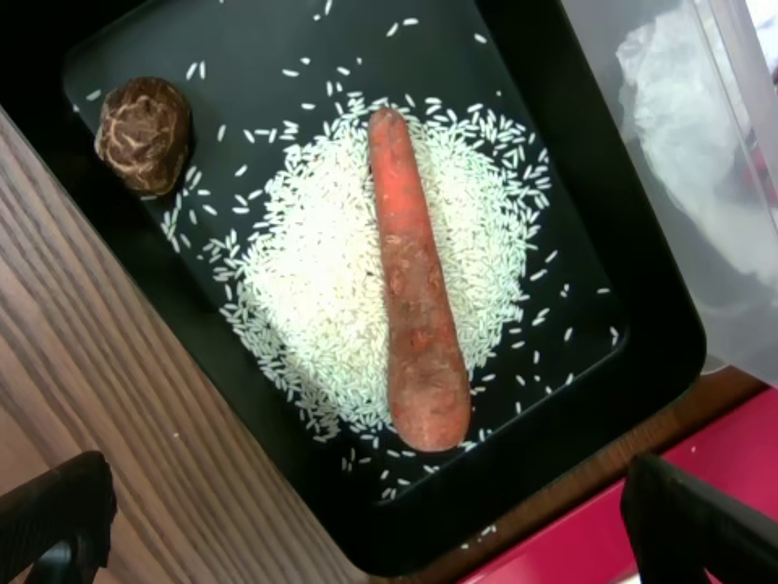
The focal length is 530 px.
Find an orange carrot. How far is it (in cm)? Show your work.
Pixel: (430, 406)
Edge pixels: (408, 135), (433, 450)
Size in pixels = sqrt((433 - 408)^2 + (450 - 135)^2) = 316 px
Physical size ≈ 13.2 cm
Distance from the camera = focal length * physical size / size in pixels = 530 * 13.2 / 316 = 22.1 cm
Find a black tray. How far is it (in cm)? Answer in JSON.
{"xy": [44, 67], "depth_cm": 19.7}
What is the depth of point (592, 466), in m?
0.287
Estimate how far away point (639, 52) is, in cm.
18.4
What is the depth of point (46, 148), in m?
0.178
